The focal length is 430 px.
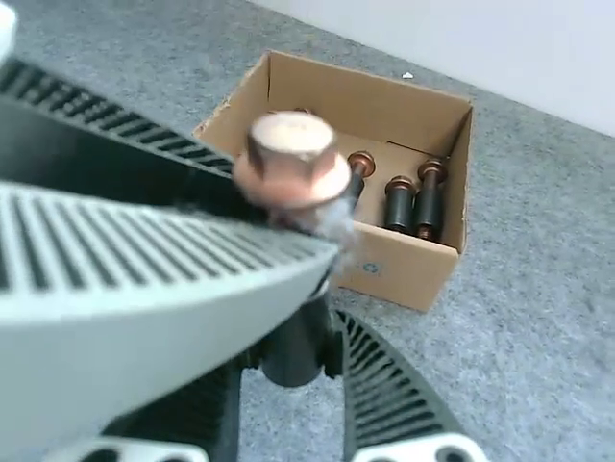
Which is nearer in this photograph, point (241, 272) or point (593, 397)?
point (241, 272)

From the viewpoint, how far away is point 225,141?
28.6cm

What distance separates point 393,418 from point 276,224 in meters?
0.043

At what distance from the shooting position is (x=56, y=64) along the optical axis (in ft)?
1.229

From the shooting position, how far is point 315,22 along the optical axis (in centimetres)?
48.2

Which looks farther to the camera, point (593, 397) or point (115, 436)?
point (593, 397)

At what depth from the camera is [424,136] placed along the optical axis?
0.327 meters

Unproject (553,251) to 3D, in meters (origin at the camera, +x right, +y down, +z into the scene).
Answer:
(0.155, 0.013, 0.287)

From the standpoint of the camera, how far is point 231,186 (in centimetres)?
8.8

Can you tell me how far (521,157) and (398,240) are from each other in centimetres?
20.5

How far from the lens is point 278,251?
0.073 m

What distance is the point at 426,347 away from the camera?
0.229m

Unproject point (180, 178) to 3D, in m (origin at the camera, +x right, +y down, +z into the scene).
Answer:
(-0.026, -0.010, 0.083)

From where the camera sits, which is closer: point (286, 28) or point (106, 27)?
point (106, 27)

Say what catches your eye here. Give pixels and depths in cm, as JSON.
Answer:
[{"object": "black tubular sleeve", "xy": [297, 346], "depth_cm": 10.5}]

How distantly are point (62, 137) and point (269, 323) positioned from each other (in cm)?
4.6

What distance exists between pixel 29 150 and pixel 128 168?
1.5 cm

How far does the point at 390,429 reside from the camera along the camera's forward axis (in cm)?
8.0
